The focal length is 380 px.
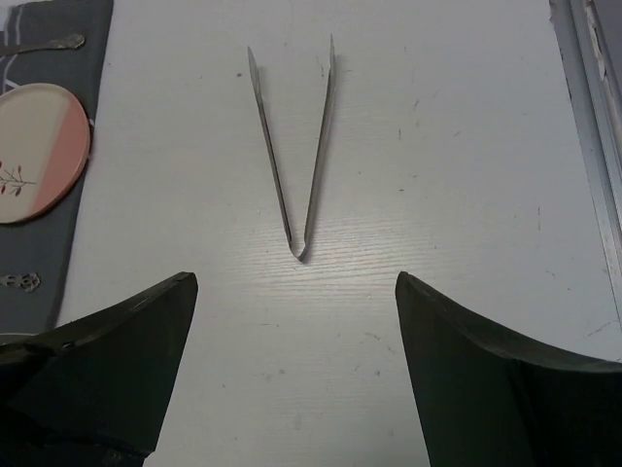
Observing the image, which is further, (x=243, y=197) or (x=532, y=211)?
(x=243, y=197)

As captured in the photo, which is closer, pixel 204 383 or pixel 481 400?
pixel 481 400

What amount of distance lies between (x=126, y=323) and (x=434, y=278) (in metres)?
0.348

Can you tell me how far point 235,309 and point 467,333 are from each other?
14.26 inches

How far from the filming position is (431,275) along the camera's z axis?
39.7cm

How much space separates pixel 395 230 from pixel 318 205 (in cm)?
9.1

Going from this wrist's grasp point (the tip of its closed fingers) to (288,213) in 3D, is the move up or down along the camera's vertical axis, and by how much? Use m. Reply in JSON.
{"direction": "up", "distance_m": 0.046}

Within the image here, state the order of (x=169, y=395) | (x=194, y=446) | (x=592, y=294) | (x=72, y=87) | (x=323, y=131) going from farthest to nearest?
1. (x=72, y=87)
2. (x=323, y=131)
3. (x=194, y=446)
4. (x=592, y=294)
5. (x=169, y=395)

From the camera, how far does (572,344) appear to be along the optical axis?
14.11 inches

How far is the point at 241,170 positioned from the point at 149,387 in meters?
0.381

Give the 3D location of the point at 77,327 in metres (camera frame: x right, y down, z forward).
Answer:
(-0.056, 0.021, 0.090)

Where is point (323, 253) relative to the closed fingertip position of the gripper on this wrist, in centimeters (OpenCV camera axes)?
(1.9, -0.1, 27.3)

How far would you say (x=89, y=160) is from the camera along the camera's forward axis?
512 mm

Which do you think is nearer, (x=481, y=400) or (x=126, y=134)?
(x=481, y=400)

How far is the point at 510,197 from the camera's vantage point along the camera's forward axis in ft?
1.318

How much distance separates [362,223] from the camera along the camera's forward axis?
0.423m

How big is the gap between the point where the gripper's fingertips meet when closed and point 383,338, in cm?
26.7

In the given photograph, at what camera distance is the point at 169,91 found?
1.694 feet

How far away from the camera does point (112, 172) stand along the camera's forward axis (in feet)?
1.640

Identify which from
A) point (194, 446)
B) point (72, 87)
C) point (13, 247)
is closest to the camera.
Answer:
point (194, 446)

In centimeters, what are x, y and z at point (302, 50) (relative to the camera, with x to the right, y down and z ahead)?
(-1.1, -24.7, 49.4)

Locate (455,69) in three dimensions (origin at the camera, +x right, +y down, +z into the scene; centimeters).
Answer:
(17.1, -20.2, 44.9)

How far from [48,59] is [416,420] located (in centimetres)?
69.9

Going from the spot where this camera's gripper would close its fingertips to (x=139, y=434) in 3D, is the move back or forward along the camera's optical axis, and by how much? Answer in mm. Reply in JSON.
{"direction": "back", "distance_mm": 46}

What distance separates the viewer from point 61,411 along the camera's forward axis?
2.80 inches

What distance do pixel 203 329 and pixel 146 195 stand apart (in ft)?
0.620

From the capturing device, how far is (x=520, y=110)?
1.388 feet
